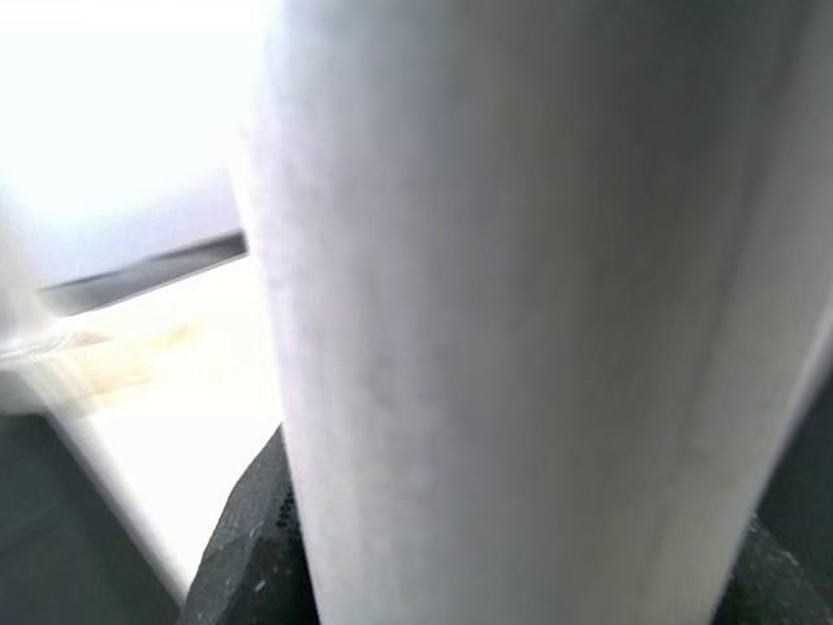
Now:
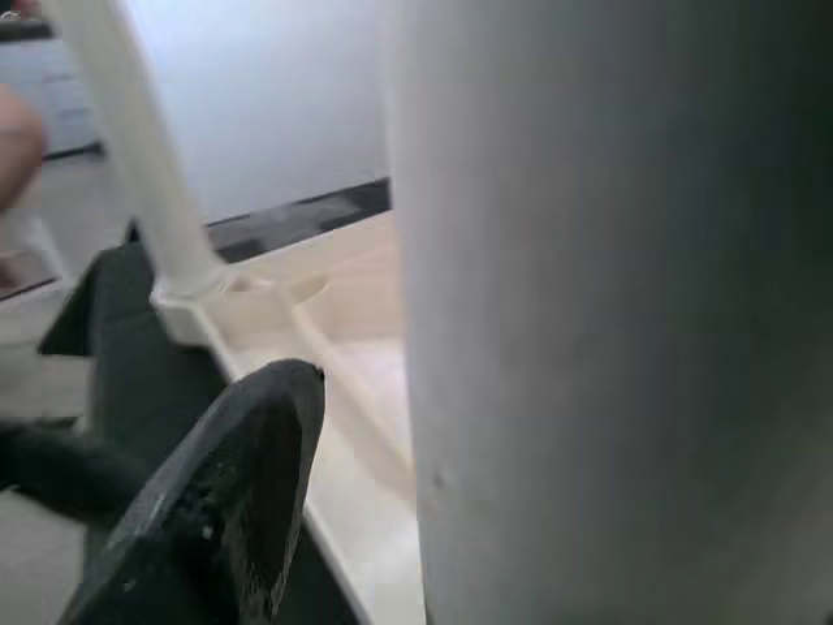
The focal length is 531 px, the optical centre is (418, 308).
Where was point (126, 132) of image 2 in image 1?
out of view
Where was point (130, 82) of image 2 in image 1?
out of view
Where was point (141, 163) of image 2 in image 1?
out of view
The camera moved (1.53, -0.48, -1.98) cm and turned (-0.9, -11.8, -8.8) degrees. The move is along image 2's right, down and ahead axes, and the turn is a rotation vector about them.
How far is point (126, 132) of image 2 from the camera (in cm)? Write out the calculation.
Same point in image 1: out of view, so can't triangulate
Depth by eye ≈ 31.4 cm
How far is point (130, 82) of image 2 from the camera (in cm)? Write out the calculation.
Same point in image 1: out of view, so can't triangulate
Depth by eye ≈ 30.4 cm
